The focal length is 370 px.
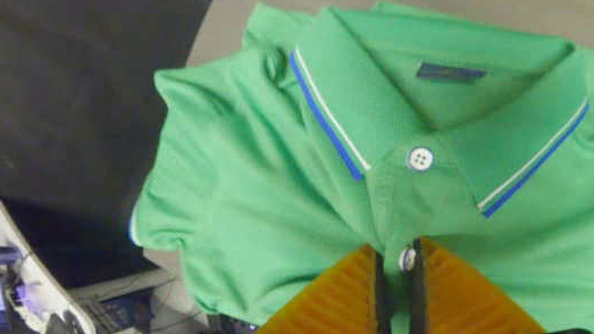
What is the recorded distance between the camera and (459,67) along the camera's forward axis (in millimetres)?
162

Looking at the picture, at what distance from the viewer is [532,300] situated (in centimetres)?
14.5

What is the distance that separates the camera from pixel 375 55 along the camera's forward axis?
0.568 feet

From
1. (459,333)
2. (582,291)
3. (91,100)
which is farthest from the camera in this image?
(91,100)

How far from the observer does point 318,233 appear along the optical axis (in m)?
0.188

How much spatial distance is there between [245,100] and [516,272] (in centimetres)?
18.3

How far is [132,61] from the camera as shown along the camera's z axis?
0.909 meters

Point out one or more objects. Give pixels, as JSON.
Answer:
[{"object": "green polo shirt", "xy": [450, 186]}]

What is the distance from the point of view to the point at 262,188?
0.201 meters

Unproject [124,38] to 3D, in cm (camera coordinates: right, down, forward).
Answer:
(-48.9, -34.8, 84.3)

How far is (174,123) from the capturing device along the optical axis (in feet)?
0.778

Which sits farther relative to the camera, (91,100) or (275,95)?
(91,100)

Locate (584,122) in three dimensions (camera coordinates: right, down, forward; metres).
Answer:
(0.147, -0.021, 0.146)

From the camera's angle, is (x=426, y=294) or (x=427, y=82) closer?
(x=426, y=294)

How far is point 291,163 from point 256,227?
0.153 feet

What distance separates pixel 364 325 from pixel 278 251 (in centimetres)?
10.4

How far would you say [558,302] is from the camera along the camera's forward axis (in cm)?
14.2

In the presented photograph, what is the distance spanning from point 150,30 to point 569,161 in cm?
101.5
